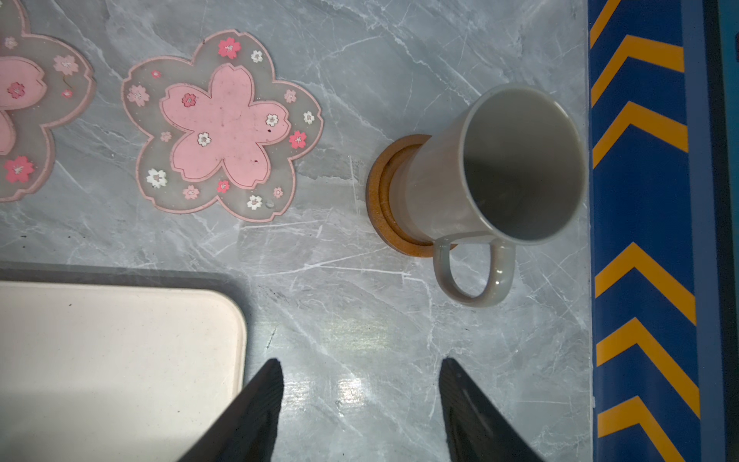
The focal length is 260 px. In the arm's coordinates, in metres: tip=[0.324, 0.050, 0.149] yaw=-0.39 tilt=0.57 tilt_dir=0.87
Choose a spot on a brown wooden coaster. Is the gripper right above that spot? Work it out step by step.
Brown wooden coaster: pixel (380, 200)
Spot straight below the gripper: (327, 297)
Error right in the image ≈ 0.047 m
Error up in the image ≈ 0.081 m
Image right, in the arm's axes = (cos(yaw), sin(yaw)) = (cos(-0.39), sin(-0.39)) = (0.925, -0.380)
Image up, in the arm's axes = (-sin(yaw), cos(yaw)) = (0.380, 0.925)
Move = error right × image right + error up × image up = 0.047 × (0.925, -0.380) + 0.081 × (0.380, 0.925) = (0.074, 0.057) m
Goal = tip + move = (0.324, 0.050) + (0.074, 0.057) = (0.398, 0.107) m
Length of the move = √(0.074² + 0.057²) = 0.093 m
Lined up (within 0.02 m)? 0.093 ≥ 0.02, so no
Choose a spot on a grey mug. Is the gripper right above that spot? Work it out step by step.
Grey mug: pixel (512, 168)
Spot straight below the gripper: (327, 297)
Error right in the image ≈ 0.126 m
Error up in the image ≈ 0.095 m
Image right, in the arm's axes = (cos(yaw), sin(yaw)) = (cos(-0.39), sin(-0.39)) = (0.925, -0.380)
Image up, in the arm's axes = (-sin(yaw), cos(yaw)) = (0.380, 0.925)
Move = error right × image right + error up × image up = 0.126 × (0.925, -0.380) + 0.095 × (0.380, 0.925) = (0.153, 0.040) m
Goal = tip + move = (0.324, 0.050) + (0.153, 0.040) = (0.477, 0.090) m
Length of the move = √(0.153² + 0.040²) = 0.158 m
Lined up (within 0.02 m)? 0.158 ≥ 0.02, so no
